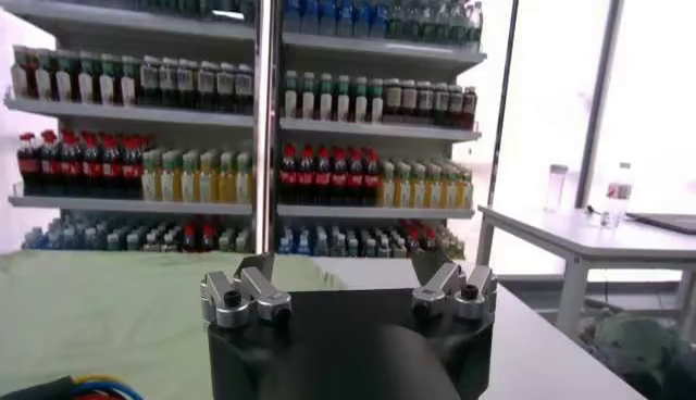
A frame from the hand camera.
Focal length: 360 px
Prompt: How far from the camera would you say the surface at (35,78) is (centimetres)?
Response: 127 centimetres

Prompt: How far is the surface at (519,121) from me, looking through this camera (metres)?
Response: 2.05 metres

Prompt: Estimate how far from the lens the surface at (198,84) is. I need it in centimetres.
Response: 138 centimetres

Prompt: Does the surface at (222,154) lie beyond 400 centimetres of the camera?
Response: no

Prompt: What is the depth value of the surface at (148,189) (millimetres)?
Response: 1379 millimetres

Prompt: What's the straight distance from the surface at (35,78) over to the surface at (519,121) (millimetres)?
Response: 2247 millimetres

